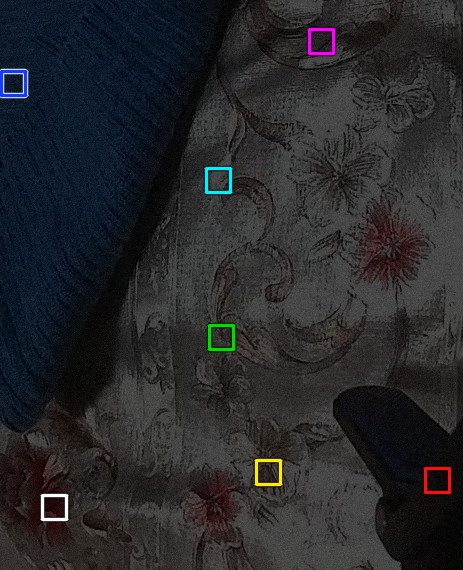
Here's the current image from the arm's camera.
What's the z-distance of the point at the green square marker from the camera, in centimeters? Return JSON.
{"estimate_cm": 20}
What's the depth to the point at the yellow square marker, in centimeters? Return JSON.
{"estimate_cm": 19}
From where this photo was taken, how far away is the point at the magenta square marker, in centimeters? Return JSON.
{"estimate_cm": 17}
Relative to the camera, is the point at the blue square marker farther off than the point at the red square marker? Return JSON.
{"estimate": true}
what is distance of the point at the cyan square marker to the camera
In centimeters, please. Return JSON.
{"estimate_cm": 19}
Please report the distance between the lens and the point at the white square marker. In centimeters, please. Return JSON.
{"estimate_cm": 24}
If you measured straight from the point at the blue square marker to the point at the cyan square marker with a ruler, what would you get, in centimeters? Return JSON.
{"estimate_cm": 11}
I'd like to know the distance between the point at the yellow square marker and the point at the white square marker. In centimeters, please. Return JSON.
{"estimate_cm": 10}
